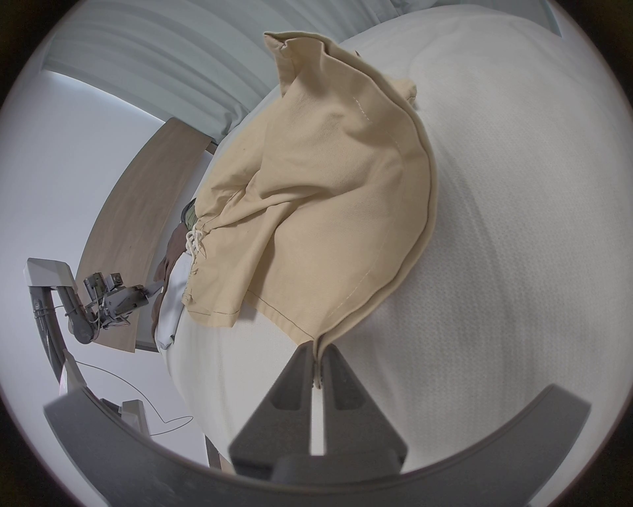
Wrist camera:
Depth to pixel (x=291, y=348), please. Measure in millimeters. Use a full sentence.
Relative to the camera, pixel (x=291, y=348) sits at a depth of 118 millimeters.
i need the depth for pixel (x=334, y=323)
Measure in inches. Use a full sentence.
From the viewpoint of this photo, pixel (x=334, y=323) is 3.6 inches away.
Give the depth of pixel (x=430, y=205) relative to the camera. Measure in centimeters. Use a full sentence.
The distance between the lens and pixel (x=430, y=205) is 7.6 centimeters.
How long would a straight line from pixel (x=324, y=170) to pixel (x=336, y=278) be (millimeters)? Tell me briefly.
Straight-line distance, pixel (x=324, y=170) to pixel (x=336, y=278): 73 millimeters.
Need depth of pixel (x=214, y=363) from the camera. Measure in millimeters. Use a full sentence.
From where the picture was taken, pixel (x=214, y=363) is about 182 millimeters away.
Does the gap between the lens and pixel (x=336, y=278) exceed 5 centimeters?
Yes.
